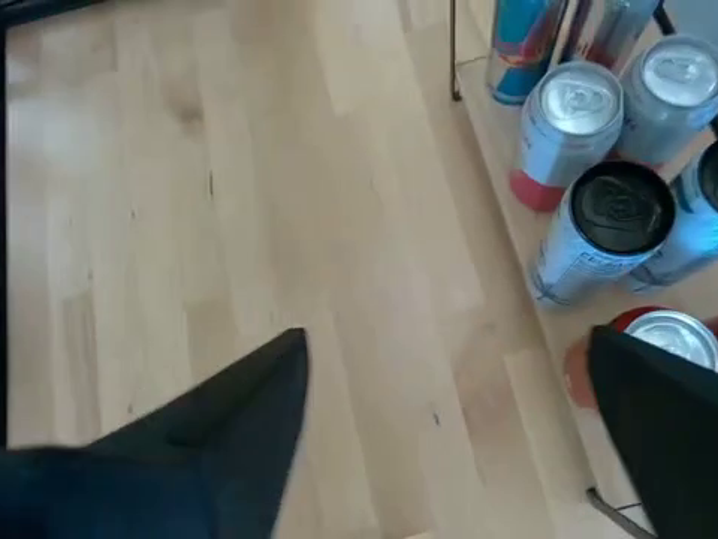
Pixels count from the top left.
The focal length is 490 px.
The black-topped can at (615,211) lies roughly 7 inches from the fingertips.
